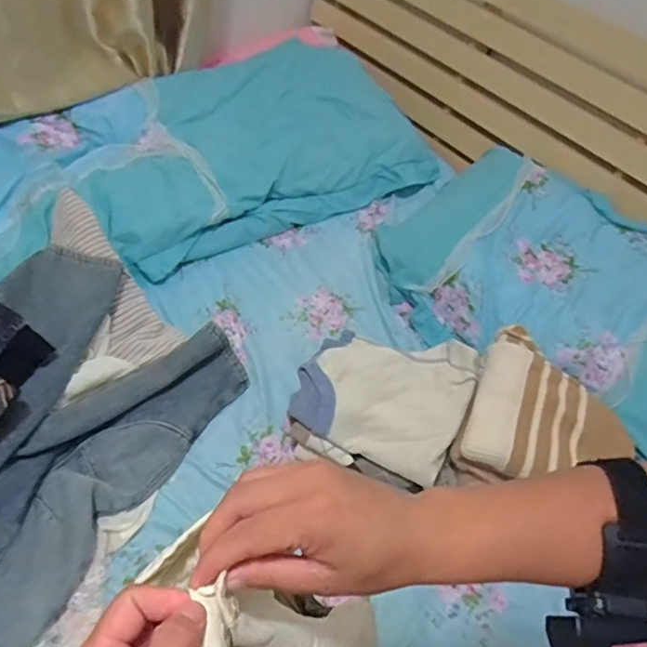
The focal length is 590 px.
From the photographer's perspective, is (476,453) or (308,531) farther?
(476,453)

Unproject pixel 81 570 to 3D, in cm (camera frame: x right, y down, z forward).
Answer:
(-32.6, 33.2, 79.5)

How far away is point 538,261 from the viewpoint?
1084mm

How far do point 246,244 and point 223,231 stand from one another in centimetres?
5.2

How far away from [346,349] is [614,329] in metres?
0.46

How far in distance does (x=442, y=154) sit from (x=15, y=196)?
0.89 metres

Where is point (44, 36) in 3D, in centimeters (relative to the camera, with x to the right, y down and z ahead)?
(-53.1, -54.5, 113.1)

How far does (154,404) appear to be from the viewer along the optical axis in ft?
3.09

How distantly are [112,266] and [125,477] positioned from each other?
348 millimetres

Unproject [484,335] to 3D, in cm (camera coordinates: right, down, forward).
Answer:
(28.5, 2.1, 105.0)

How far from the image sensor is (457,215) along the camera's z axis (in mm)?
1196

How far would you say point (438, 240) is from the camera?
3.782 feet

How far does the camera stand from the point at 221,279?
1149mm

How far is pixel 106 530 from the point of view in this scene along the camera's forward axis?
0.83 meters

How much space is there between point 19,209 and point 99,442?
0.46m

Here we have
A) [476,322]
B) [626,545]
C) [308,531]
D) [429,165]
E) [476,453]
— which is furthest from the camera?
[429,165]

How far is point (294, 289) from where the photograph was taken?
3.790 feet

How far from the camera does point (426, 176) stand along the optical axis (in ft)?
4.28

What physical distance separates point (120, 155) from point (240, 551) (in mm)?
1053

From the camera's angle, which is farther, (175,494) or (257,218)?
(257,218)

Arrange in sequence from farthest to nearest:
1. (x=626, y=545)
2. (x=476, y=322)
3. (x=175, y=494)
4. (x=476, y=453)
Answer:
1. (x=476, y=322)
2. (x=175, y=494)
3. (x=476, y=453)
4. (x=626, y=545)

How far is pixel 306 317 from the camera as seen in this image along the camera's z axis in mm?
1113

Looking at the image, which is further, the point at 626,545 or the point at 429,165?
the point at 429,165
